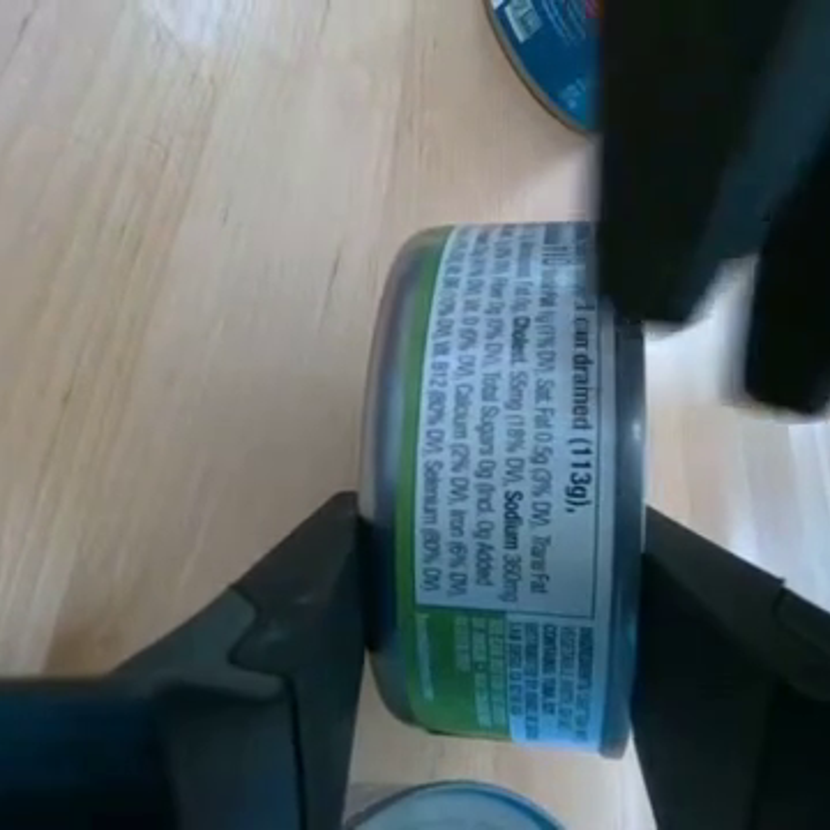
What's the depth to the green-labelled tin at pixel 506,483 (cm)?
Approximately 8.9 cm.
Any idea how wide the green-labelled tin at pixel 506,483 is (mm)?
Approximately 33 mm.
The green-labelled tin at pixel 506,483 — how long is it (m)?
Approximately 0.070 m.
